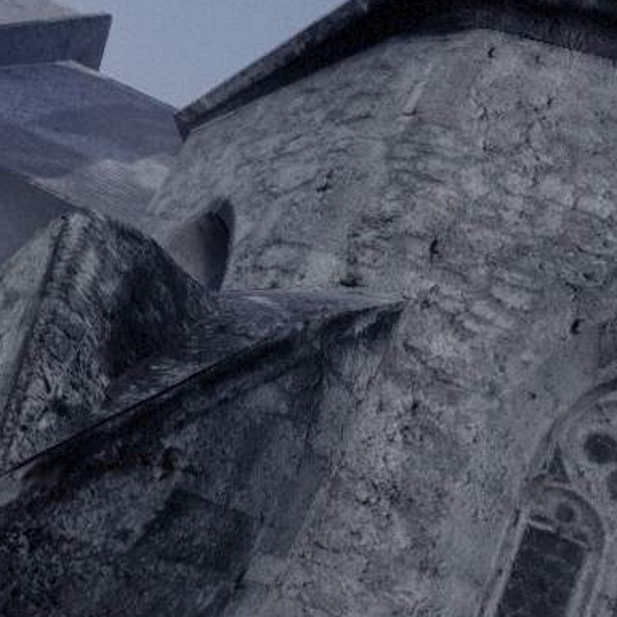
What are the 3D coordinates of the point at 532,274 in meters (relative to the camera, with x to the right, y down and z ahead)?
(0.94, -0.13, 2.25)

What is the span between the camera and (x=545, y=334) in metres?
2.15

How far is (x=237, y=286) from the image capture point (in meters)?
2.61

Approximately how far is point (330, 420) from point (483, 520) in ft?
2.45

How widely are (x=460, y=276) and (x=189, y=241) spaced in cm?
198

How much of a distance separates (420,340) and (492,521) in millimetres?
772

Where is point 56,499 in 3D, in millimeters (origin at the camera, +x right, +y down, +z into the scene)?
(-529, 400, 1013)

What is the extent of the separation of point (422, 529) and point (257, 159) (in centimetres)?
241

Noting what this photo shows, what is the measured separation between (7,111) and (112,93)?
3303mm

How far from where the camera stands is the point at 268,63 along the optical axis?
12.3 feet

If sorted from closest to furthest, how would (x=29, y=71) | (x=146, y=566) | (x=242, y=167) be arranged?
(x=146, y=566), (x=242, y=167), (x=29, y=71)

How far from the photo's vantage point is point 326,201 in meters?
2.58

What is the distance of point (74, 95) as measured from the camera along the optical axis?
1078 cm

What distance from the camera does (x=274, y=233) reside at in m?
2.67

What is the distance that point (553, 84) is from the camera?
104 inches

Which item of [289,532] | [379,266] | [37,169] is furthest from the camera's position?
[37,169]

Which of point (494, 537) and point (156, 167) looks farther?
point (156, 167)

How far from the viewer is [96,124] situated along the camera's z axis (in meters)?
9.93

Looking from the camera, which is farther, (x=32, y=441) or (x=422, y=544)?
(x=422, y=544)

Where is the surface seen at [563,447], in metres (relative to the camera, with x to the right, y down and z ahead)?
(1.10, 0.61, 2.25)

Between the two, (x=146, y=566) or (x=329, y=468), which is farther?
(x=329, y=468)

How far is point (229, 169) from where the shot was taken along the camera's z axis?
3.54 m

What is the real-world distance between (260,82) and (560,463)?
319 cm
